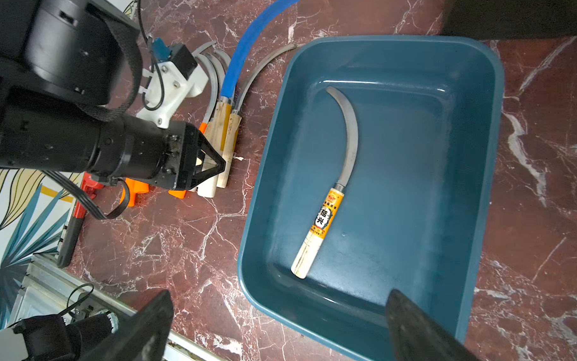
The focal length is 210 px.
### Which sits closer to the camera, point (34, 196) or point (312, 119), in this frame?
point (312, 119)

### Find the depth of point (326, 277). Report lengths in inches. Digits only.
12.4

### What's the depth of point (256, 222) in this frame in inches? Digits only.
11.7

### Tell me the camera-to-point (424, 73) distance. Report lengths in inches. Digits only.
12.0

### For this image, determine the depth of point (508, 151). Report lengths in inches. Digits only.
11.4

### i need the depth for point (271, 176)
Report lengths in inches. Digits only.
12.6

